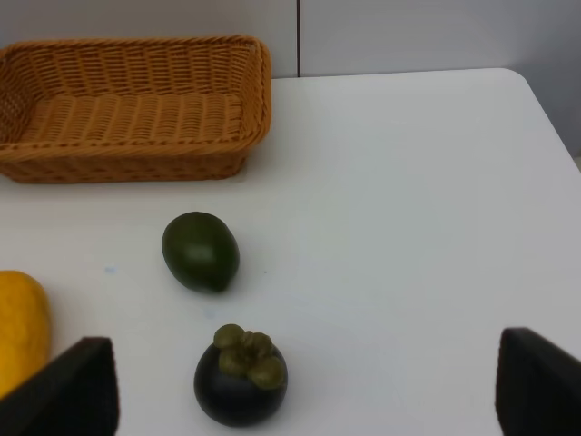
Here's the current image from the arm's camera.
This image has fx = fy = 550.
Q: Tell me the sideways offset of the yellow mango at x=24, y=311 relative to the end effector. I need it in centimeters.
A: 18.3 centimeters left, roughly.
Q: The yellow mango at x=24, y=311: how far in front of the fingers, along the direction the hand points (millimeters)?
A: Approximately 243 millimeters.
